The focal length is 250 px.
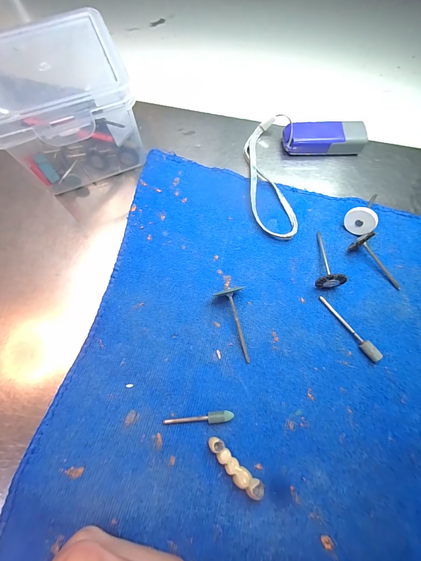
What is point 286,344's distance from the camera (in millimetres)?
159

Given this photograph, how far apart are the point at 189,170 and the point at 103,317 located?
0.423 ft

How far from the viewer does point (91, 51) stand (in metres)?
0.154

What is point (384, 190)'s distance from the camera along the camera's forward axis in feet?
0.628

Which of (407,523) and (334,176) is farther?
(334,176)

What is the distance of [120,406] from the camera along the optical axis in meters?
0.151

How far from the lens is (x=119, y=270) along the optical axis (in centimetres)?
17.4

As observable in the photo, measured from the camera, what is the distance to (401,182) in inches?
7.65

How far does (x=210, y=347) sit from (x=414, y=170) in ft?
0.691

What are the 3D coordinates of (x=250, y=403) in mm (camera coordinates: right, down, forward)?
(24, 74, 151)

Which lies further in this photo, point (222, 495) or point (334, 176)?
point (334, 176)

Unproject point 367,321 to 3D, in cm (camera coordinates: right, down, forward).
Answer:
(10.2, 2.7, 16.3)

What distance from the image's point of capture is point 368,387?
0.498 feet

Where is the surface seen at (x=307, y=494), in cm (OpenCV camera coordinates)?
(5.3, 11.8, 13.8)

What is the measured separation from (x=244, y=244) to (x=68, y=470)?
0.559 feet

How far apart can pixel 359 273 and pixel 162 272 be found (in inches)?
5.36

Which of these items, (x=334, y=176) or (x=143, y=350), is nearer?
(x=143, y=350)

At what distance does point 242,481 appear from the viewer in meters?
0.133

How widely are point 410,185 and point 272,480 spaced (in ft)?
0.745

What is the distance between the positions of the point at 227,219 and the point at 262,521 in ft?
0.599

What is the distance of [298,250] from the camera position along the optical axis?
0.177 m
